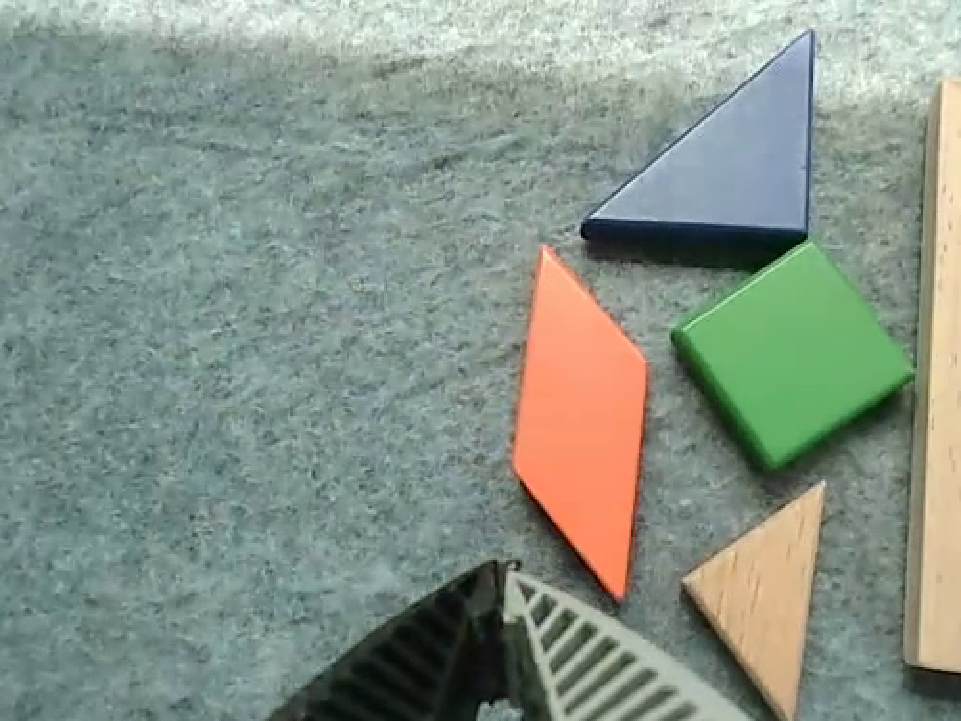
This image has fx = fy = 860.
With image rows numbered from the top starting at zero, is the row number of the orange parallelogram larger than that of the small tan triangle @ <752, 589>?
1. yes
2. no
2
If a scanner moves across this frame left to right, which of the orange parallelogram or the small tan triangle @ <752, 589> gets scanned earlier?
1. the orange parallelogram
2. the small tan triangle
1
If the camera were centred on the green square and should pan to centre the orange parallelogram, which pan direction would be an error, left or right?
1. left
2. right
2
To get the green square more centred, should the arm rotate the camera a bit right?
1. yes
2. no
1
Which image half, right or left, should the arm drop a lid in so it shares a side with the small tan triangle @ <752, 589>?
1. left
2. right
2
